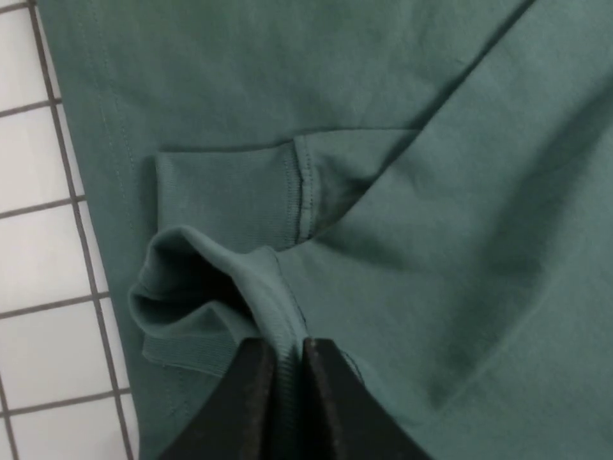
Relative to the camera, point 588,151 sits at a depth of 216 millimetres.
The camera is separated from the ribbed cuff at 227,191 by 225 millimetres.
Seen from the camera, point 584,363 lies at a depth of 221 millimetres.
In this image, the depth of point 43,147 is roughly 230 millimetres.
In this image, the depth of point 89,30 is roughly 225 millimetres.
